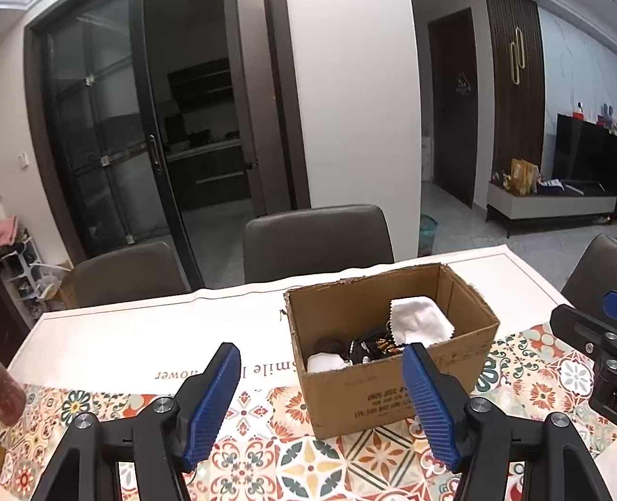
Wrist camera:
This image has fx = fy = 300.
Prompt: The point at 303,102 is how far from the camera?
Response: Approximately 121.9 cm.

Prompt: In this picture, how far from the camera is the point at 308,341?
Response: The point at 308,341 sits about 42.3 cm away.

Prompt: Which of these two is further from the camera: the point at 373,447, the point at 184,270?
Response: The point at 184,270 sits farther back.

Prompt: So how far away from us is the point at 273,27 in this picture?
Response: Somewhere near 104.1 cm.

